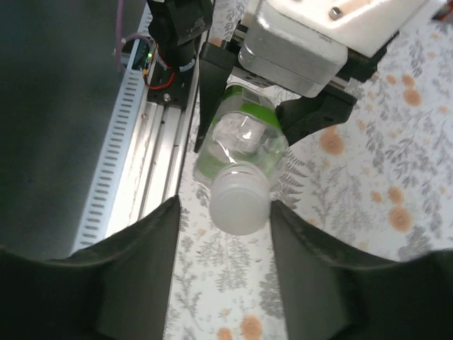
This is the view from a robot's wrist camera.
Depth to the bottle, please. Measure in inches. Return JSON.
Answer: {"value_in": 6}
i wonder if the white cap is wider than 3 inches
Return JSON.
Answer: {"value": false}
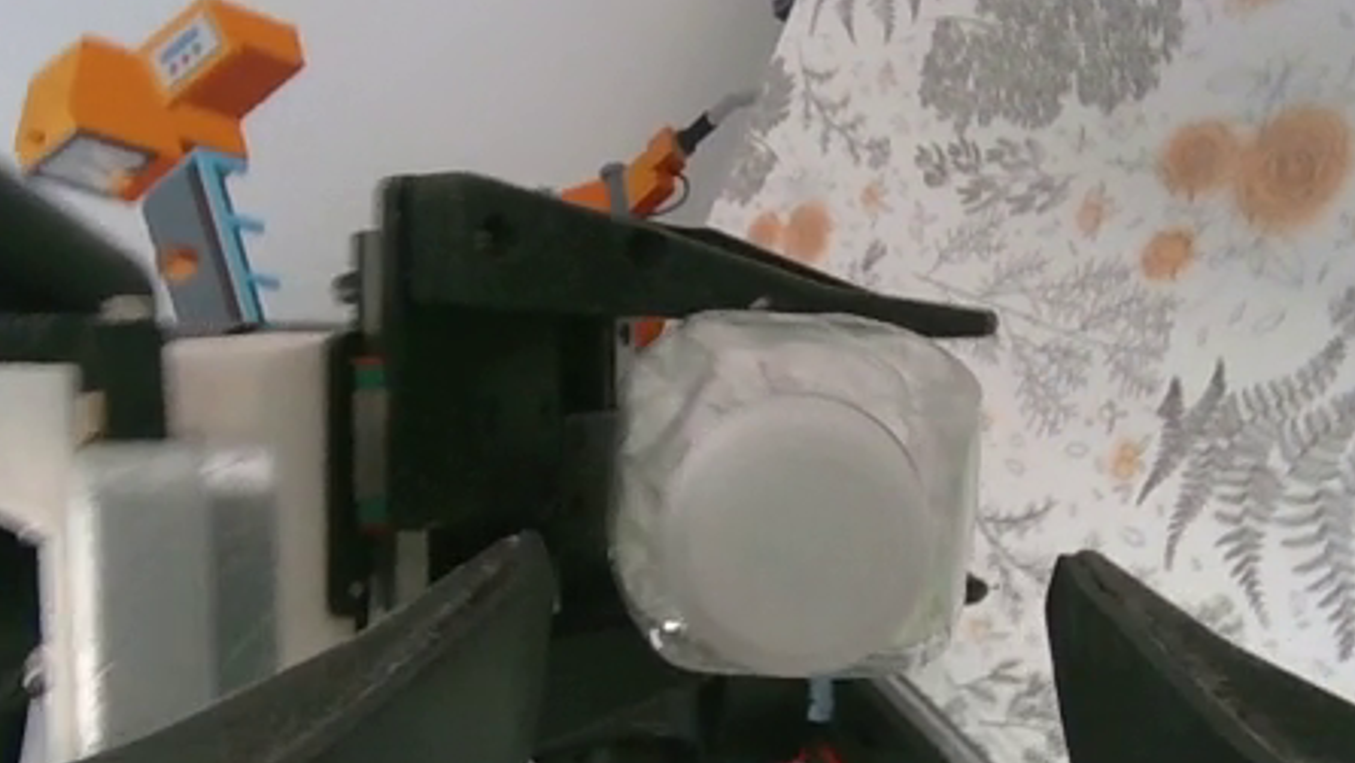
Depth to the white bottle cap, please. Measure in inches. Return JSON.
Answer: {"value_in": 5}
